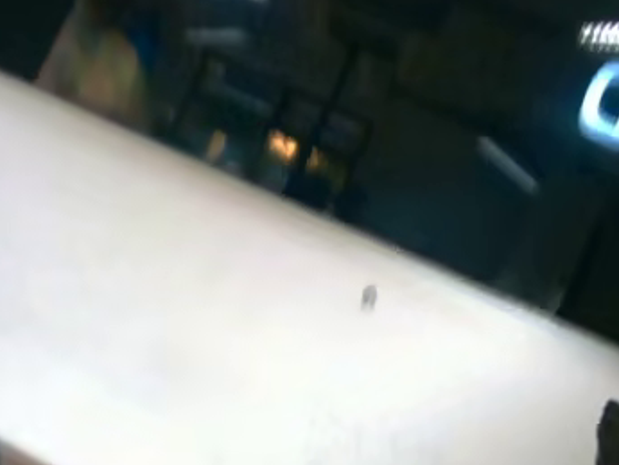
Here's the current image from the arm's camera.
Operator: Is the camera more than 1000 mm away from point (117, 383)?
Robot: nope
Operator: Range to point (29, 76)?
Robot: 725 mm
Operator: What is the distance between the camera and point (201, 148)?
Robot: 720 mm
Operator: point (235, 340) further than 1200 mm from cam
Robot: nope
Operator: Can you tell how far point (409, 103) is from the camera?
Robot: 742 mm
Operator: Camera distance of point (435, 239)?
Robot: 725 mm
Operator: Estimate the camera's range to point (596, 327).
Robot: 712 mm
